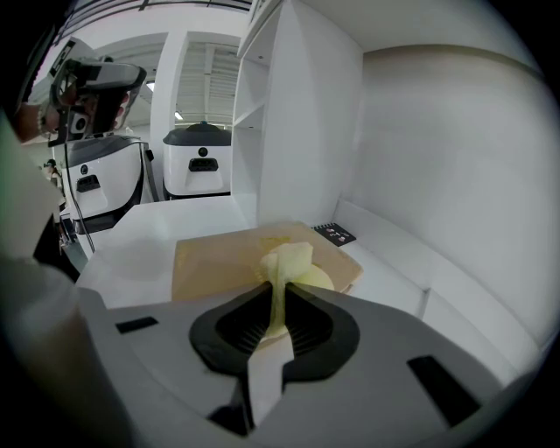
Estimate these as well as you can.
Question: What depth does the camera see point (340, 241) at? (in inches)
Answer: 11 in

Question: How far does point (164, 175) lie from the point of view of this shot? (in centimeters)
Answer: 64 cm

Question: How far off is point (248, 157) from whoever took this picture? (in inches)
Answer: 17 in

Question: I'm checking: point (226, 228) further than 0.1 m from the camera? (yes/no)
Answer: yes

